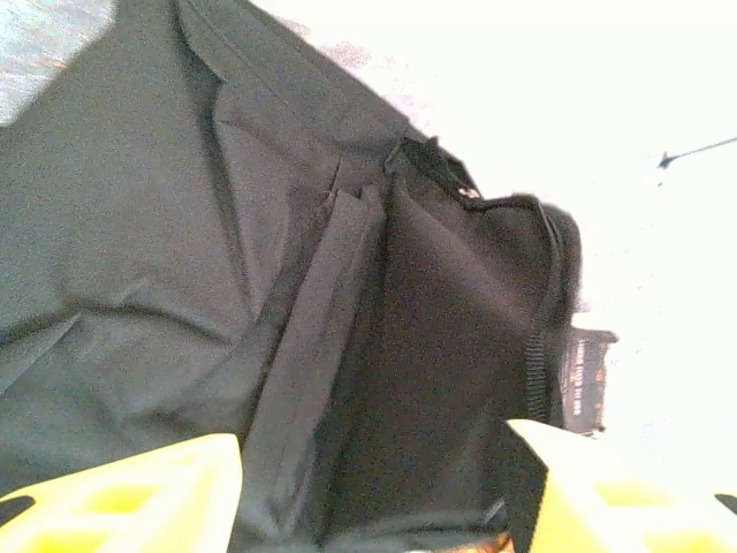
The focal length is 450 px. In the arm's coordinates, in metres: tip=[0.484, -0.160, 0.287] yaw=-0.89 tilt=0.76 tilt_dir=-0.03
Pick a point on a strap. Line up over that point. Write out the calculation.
Strap: pixel (311, 346)
Spot straight below the gripper: (208, 375)
Error right in the picture: about 0.057 m
Error up in the picture: about 0.013 m
Picture right, in the arm's axes = (cos(yaw), sin(yaw)) = (cos(-0.89), sin(-0.89)) = (0.629, -0.777)
Picture up, in the arm's axes = (-sin(yaw), cos(yaw)) = (0.777, 0.629)
Move = error right * picture right + error up * picture up = 0.057 * (0.629, -0.777) + 0.013 * (0.777, 0.629) = (0.046, -0.036) m
Goal = tip + move = (0.484, -0.160) + (0.046, -0.036) = (0.530, -0.196) m
Length of the move = sqrt(0.046^2 + (-0.036)^2) = 0.058 m
Already lined up (within 0.02 m)? 0.058 >= 0.02, so no
